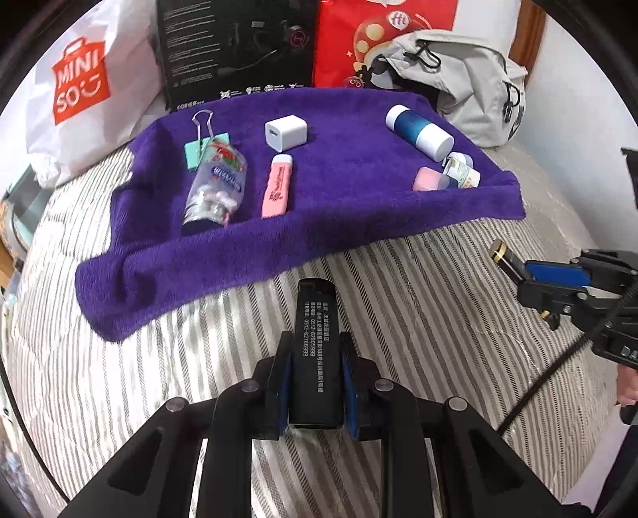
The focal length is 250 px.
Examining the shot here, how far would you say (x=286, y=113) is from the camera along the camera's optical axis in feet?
0.766

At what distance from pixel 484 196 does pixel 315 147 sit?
0.157 meters

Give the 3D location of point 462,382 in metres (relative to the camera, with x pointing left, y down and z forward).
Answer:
(-0.088, 0.064, 0.117)

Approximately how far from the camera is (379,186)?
0.187m

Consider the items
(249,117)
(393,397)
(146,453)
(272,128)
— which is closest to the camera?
(146,453)

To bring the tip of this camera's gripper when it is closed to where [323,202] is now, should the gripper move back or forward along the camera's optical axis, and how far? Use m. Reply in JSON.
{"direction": "forward", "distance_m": 0.042}

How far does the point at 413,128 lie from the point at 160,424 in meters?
0.295

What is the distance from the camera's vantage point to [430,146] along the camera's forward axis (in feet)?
0.663

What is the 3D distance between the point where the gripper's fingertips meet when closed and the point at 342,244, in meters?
0.059

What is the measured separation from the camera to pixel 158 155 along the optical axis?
162 millimetres

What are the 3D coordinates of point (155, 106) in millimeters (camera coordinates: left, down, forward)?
(219, -234, 220)

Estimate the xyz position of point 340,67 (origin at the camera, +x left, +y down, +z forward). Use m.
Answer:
(-0.035, -0.296, 0.251)

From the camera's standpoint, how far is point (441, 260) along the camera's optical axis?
0.160 metres

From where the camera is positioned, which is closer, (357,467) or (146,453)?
(146,453)

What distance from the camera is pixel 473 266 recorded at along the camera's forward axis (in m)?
0.160

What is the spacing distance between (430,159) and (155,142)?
27.6 cm

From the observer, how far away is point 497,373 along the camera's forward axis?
119mm

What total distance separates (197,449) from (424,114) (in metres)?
0.372

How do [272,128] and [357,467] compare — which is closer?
[357,467]

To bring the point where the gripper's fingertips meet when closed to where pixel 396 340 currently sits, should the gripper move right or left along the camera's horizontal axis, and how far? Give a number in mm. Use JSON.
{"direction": "right", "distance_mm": 46}

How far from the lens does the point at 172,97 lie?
0.227m

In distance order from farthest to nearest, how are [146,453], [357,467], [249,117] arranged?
[249,117], [357,467], [146,453]

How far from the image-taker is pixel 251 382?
8.0cm

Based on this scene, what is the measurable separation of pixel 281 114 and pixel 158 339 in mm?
254

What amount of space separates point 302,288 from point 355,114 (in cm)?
24.8

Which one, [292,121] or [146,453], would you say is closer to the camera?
[146,453]

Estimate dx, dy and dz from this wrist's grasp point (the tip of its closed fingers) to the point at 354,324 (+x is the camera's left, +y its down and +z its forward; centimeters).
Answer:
(-2.2, -0.8, 0.4)
